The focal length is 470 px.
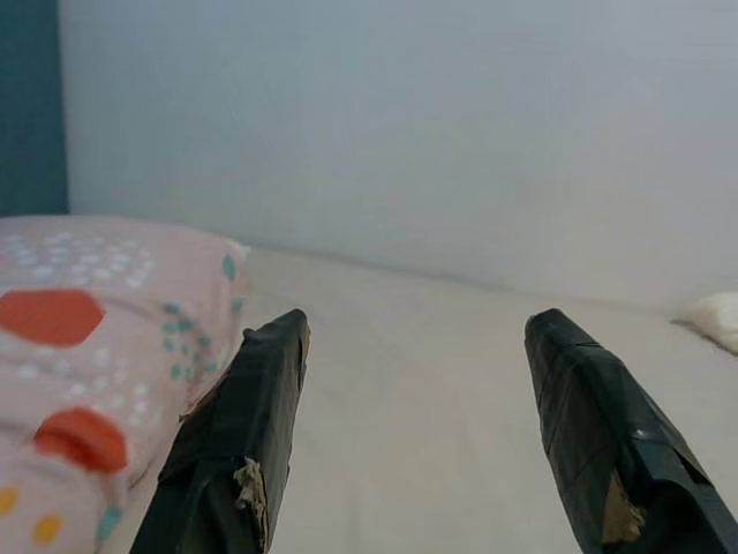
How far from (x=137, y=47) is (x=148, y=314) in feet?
2.118

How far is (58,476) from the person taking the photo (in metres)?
0.252

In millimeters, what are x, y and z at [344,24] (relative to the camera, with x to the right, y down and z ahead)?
(-43, -430, 816)

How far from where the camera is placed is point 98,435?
0.932ft

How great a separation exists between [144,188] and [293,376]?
902 millimetres

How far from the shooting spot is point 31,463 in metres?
0.246

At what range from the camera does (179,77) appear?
0.830 metres

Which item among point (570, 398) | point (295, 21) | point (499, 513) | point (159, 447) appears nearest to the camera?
point (570, 398)

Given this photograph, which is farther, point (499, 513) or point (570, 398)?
point (499, 513)

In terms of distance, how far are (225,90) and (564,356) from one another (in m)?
0.877

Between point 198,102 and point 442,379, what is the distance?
0.643 metres

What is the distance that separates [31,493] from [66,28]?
2.779ft

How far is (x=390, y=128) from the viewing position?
864mm

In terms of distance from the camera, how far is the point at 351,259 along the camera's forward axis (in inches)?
36.80

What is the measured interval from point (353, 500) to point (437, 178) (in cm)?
63.6

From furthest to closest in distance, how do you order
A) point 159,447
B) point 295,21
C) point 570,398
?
point 295,21
point 159,447
point 570,398

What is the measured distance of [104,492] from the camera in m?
0.277

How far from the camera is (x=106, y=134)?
84.6 centimetres

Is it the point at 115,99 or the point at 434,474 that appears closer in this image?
the point at 434,474

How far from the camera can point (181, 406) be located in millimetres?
391

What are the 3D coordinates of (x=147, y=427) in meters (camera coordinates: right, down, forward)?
(-0.156, 0.110, 0.327)

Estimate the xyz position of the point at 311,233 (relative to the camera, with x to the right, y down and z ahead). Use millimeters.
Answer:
(-111, -72, 914)
